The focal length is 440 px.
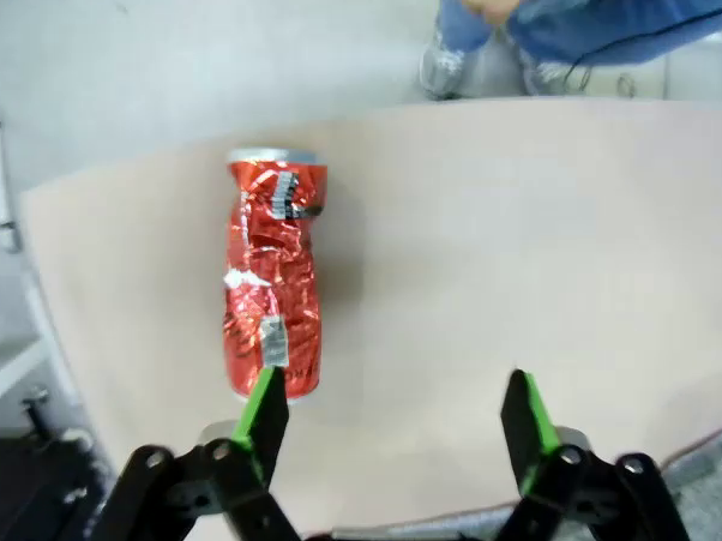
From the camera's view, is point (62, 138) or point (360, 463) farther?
point (62, 138)

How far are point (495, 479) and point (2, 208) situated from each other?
5.082 feet

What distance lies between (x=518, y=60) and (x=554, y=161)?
0.950 meters

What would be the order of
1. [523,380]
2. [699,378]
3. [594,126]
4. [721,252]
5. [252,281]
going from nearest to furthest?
[523,380] → [252,281] → [594,126] → [721,252] → [699,378]

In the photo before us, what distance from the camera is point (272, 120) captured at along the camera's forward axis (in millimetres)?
1048

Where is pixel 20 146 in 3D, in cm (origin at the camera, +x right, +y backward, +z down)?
(-107.9, -103.8, -39.8)

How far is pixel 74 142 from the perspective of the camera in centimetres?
104.5

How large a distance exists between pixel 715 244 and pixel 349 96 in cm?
93.5

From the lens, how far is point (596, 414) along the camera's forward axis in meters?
0.288

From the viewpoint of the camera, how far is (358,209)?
243 millimetres

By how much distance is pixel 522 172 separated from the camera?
0.237 metres

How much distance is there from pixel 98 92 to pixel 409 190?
1185 millimetres

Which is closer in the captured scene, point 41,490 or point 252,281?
point 252,281

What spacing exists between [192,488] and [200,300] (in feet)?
0.585

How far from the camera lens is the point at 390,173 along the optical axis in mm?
237

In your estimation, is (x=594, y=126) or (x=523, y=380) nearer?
(x=523, y=380)

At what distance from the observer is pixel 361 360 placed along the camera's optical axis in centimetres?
27.0

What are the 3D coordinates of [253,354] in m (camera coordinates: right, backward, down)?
(-0.053, -0.208, 0.041)

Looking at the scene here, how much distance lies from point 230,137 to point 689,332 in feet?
1.165

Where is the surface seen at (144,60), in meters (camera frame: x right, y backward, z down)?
(-0.591, -0.991, -0.576)

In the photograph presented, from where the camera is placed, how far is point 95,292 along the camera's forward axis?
0.255 metres

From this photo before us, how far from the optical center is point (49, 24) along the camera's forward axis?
92.9cm

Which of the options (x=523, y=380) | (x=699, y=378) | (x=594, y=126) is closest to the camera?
(x=523, y=380)
